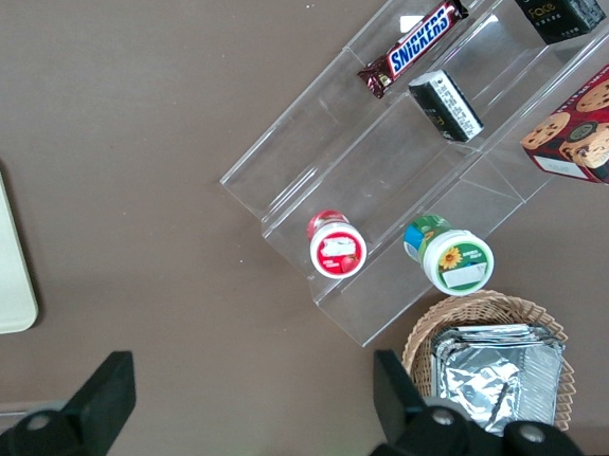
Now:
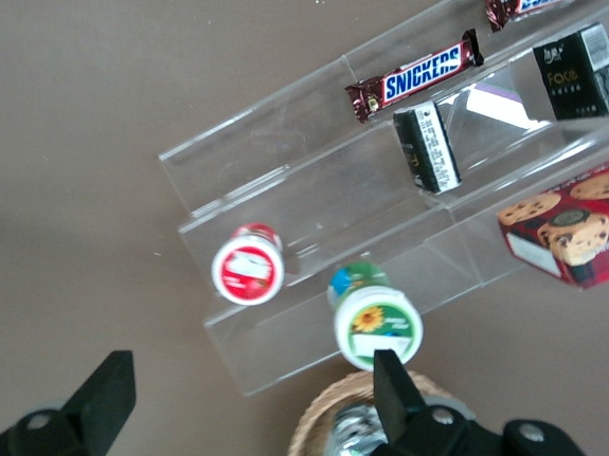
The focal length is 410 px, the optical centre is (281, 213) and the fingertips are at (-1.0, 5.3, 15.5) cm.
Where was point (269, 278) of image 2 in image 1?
[356, 252]
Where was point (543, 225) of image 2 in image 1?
[563, 143]
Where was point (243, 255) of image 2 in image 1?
[331, 241]
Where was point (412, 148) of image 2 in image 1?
[435, 112]
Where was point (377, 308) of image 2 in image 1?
[454, 248]
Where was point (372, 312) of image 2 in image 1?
[451, 252]
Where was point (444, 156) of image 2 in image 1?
[463, 110]
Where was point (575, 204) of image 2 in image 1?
[583, 118]
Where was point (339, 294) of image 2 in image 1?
[417, 247]
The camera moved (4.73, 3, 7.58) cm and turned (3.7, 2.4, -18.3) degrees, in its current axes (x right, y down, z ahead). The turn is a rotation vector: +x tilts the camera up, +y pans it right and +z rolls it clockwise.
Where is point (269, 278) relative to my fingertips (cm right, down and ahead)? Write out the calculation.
Same point in image 1: (356, 252)
Lens distortion: small
With the camera's turn undone = (356, 252) rotated by (-3.7, -2.4, 18.3) degrees = (319, 297)
Disparity in x = 319 - 269 = 50 px
Pixels from centre = 319 - 281 = 38 px
Depth = (focal length · move right - pixels from centre · move ahead) / disparity = (410 · 4.73 - 38 · 7.58) / 50 = (1939.3 - 288.04) / 50 = 1651.26 / 50 = 33.0 cm
Right of the camera = (x - centre x) · depth / focal length = (269 - 281) · 33.0 / 410 = -1.0 cm
Down from the camera = (y - centre y) · depth / focal length = (278 - 213) · 33.0 / 410 = 5.2 cm
Offset = (right, down, depth) - fingertips = (-1.0, 5.2, 33.0) - (-1.0, 5.3, 15.5) = (0.0, -0.1, 17.5) cm
Between the fingers? no
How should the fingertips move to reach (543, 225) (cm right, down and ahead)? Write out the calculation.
Same point in image 1: (563, 143)
Lens distortion: small
With the camera's turn undone = (563, 143) rotated by (-3.7, -2.4, 18.3) degrees = (541, 257)
Disparity in y = 257 - 225 = 32 px
Pixels from centre = 257 - 213 = 44 px
Depth = (focal length · move down - pixels from centre · move ahead) / disparity = (410 · 3 - 44 · 7.58) / 32 = (1230 - 333.52) / 32 = 896.48 / 32 = 28.0 cm
Right of the camera ≈ 18.2 cm
Down from the camera ≈ 0.9 cm
Offset = (right, down, depth) - fingertips = (18.2, 0.9, 28.0) - (-1.0, 5.3, 15.5) = (19.2, -4.4, 12.5) cm
Between the fingers? no
